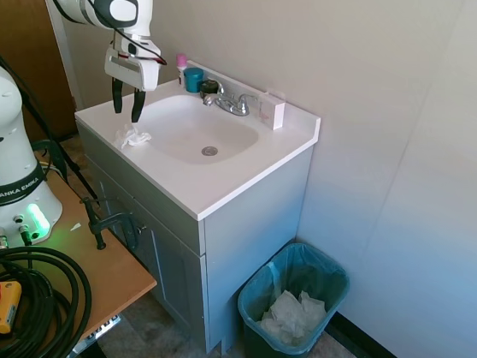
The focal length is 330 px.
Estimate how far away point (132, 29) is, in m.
0.804
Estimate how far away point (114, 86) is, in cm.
91.4
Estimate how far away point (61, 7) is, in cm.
75.6
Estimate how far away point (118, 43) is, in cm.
81.7
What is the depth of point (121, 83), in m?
0.916
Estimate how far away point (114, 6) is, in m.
0.718
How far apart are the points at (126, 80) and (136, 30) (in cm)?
12.8
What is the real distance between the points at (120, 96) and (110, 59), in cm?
10.0
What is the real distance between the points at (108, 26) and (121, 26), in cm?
3.1
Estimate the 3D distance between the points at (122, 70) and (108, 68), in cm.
6.9
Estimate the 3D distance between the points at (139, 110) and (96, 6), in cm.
26.9
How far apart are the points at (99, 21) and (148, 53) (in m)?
0.122
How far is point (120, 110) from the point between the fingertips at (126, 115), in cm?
4.1
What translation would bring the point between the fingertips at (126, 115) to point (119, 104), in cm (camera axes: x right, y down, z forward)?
-2.7, -3.1, 1.7
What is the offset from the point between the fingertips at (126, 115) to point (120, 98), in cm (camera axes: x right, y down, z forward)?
-2.3, -4.7, 1.2
